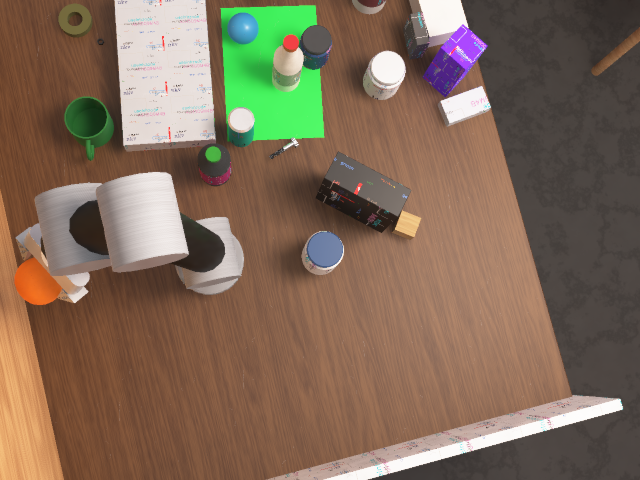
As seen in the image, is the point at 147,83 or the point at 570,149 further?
the point at 570,149

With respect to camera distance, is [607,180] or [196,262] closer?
[196,262]

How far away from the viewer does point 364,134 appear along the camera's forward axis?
79.93 inches

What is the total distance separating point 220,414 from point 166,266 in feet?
1.064

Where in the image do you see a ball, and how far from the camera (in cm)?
(243,28), 197.2 cm

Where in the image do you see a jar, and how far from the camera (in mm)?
(315, 46), 1936 mm

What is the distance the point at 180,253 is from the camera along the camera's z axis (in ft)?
4.268

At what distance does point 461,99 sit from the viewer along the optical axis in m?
2.026

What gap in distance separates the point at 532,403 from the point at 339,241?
1.787ft

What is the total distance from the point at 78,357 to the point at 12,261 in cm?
23.5

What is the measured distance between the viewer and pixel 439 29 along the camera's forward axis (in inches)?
78.69

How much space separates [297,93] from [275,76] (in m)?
0.087

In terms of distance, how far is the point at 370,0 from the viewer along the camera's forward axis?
1.991 m

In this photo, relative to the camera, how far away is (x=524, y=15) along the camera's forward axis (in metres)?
2.752

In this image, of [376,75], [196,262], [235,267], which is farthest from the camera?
[376,75]

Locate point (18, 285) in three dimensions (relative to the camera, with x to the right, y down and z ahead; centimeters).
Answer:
(-51.2, 7.7, 160.0)

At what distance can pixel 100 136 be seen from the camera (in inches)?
75.47

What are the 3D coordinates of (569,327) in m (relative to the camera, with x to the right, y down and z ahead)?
(0.698, 0.245, 2.638)

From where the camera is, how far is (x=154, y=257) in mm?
1278
